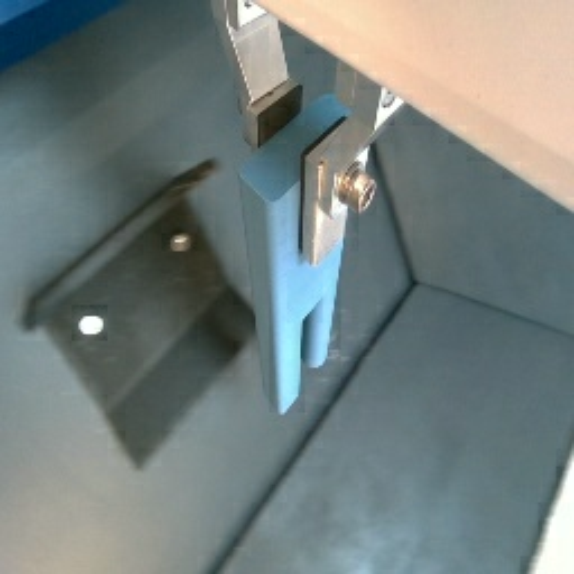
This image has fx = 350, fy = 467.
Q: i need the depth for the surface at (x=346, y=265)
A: 37.7 centimetres
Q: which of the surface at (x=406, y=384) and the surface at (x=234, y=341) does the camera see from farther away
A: the surface at (x=406, y=384)
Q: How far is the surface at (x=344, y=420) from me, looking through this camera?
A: 35.8 centimetres
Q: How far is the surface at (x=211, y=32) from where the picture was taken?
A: 28.1 centimetres
